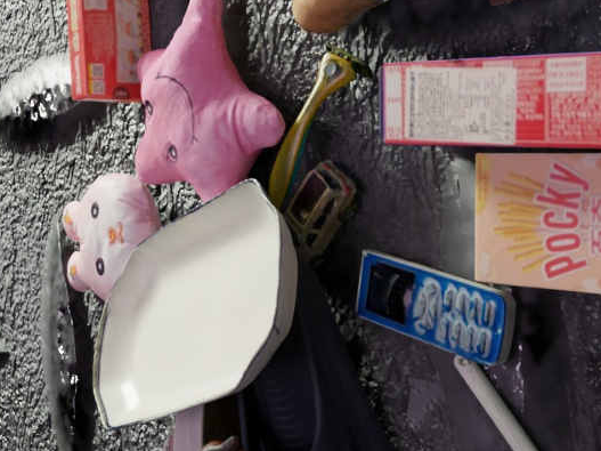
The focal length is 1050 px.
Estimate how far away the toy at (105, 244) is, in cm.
96.3
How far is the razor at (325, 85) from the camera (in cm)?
78.0
